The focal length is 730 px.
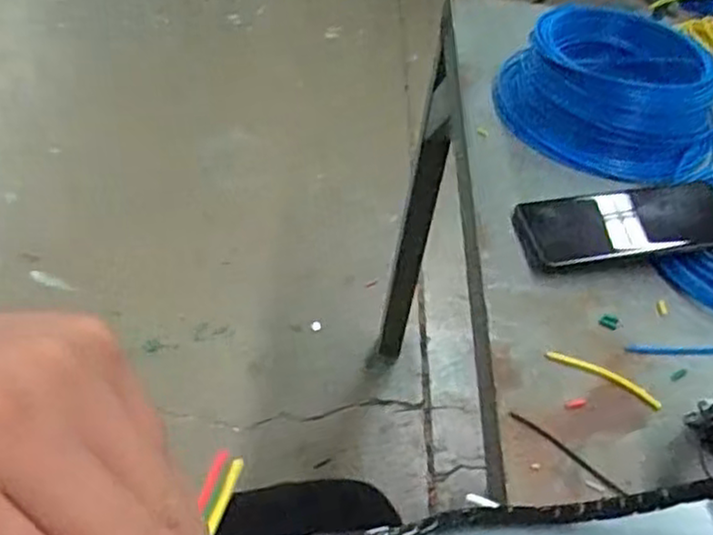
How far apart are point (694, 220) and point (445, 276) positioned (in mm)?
873

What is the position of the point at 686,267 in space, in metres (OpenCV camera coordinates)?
(0.249, 0.000, 0.549)

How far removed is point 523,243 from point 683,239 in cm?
12.3

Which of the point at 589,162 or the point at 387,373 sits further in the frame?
the point at 387,373

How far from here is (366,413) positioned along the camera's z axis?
116.7cm

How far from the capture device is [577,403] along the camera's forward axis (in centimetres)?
45.7

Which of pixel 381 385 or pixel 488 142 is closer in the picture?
pixel 488 142

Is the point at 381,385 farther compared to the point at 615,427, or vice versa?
the point at 381,385

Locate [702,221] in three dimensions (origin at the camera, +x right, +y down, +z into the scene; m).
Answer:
(0.268, -0.036, 0.562)

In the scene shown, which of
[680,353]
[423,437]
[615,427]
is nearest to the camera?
[615,427]

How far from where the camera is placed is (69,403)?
0.180 meters

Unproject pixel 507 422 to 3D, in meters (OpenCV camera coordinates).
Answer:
(0.092, 0.094, 0.442)

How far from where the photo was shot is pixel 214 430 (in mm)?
1121

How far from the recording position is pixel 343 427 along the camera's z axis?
1.146 meters

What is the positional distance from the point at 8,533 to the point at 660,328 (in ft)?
1.516

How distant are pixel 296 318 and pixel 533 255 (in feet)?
2.488

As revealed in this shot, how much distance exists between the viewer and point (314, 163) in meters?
1.599

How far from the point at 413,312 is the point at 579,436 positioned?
0.840 meters

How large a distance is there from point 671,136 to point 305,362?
74.0 centimetres

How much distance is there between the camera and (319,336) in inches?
49.89

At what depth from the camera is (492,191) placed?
1.959 ft

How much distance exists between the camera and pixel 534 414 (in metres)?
0.450

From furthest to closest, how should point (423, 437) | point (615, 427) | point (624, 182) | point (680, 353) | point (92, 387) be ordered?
point (423, 437), point (624, 182), point (680, 353), point (615, 427), point (92, 387)
